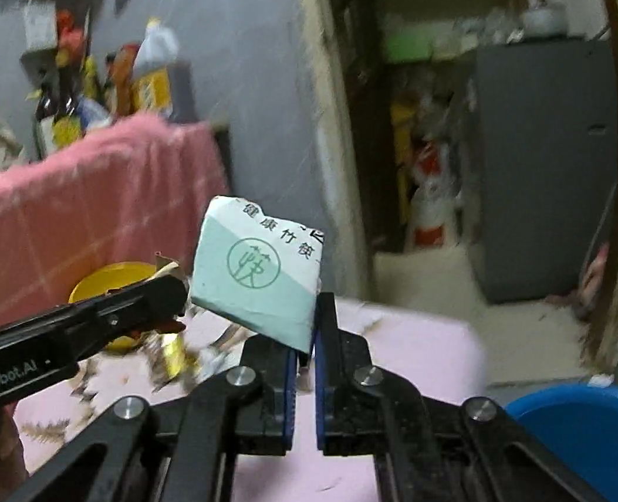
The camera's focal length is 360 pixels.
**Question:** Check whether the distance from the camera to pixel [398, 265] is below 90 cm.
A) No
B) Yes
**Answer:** A

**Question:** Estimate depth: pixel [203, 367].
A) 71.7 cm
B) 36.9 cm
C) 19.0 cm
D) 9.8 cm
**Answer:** B

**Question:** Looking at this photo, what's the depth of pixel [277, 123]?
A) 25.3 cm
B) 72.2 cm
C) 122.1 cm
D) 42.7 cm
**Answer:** B

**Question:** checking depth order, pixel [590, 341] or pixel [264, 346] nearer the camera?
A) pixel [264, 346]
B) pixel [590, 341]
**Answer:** A

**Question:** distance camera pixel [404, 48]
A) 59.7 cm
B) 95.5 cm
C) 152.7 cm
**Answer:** C

